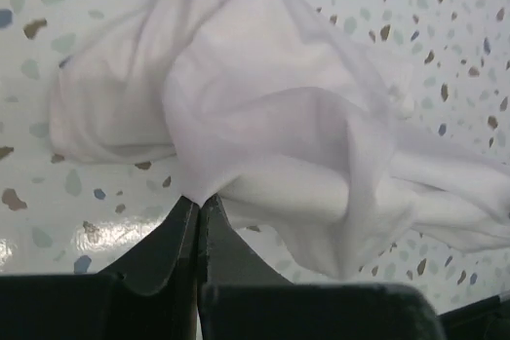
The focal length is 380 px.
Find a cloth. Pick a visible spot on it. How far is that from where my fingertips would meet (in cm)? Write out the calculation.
Where the fingertips would meet: at (201, 199), depth ≈ 14.8 cm
Cloth: at (226, 75), depth ≈ 28.9 cm
Forward = object depth − fingertip depth = 28.9 − 14.8 = 14.1 cm
Right of the fingertips ≈ 1.1 cm
Down from the fingertips ≈ -7.1 cm
Distance = √(forward² + right² + down²) = √(14.1² + 1.1² + (-7.1)²) = 15.8 cm
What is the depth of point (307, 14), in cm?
33.4
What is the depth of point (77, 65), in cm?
28.2
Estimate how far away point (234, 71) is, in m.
0.29
